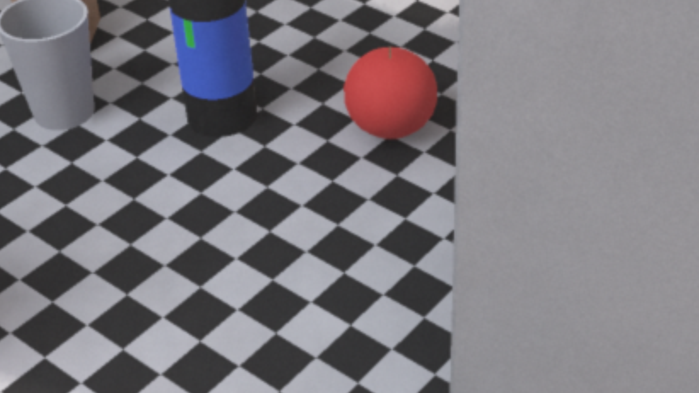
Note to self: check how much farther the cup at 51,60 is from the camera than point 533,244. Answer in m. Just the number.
0.386

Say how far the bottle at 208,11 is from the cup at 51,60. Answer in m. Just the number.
0.139

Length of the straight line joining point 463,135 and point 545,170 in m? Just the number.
0.042

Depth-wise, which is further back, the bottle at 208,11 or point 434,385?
bottle at 208,11

